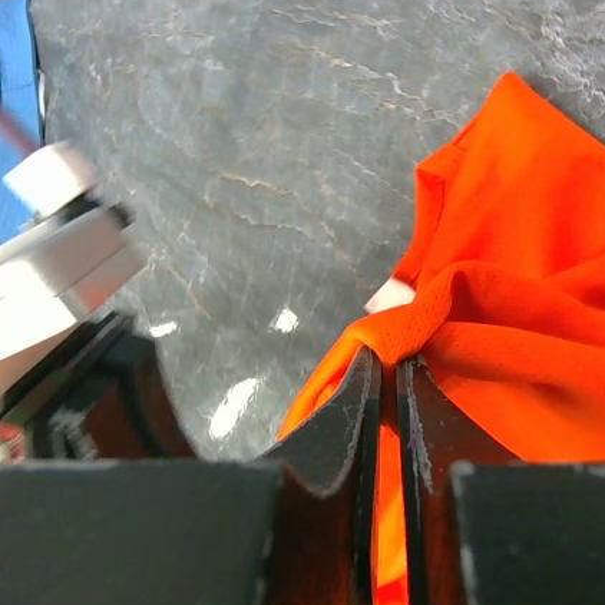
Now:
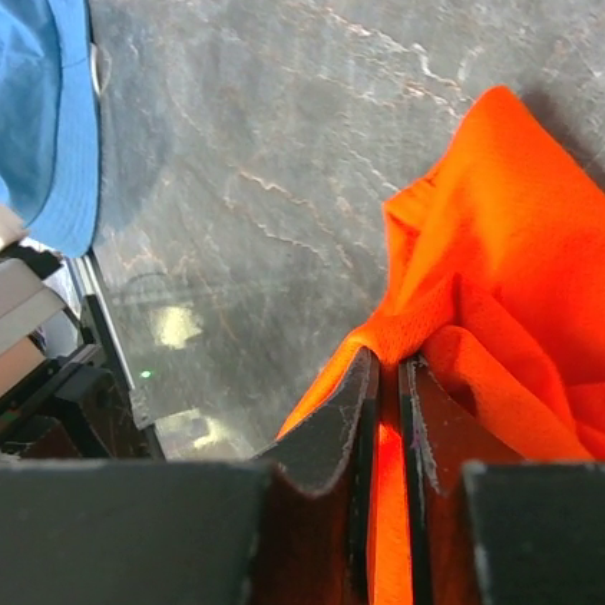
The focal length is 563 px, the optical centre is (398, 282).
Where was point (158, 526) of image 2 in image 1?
on the gripper
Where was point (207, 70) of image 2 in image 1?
[187, 93]
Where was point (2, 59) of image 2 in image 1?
out of view
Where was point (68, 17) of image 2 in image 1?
[10, 45]
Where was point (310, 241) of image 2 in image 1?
[295, 222]
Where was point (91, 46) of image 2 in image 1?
[38, 72]
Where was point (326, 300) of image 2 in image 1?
[310, 266]
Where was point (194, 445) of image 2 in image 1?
hidden
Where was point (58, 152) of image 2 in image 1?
out of view
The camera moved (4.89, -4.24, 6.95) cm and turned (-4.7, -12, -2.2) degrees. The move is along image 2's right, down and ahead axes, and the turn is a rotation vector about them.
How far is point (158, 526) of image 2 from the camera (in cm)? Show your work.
In image 1: it moves with the camera, so can't triangulate
Depth ≈ 3.4 cm
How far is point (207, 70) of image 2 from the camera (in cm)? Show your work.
In image 1: (187, 93)
Lens distortion: small
Corrected for the turn = (187, 93) rotated by (4.7, 12, 2.2) degrees = (317, 46)
Disparity in x = 317 - 207 = 110 px
Pixels from centre = 317 - 398 = -81 px
Depth = (focal length * move right - pixels from centre * move ahead) / disparity = (563 * 4.89 - (-81) * 6.95) / 110 = (2753.07 - (-562.95)) / 110 = 3316.02 / 110 = 30.1 cm
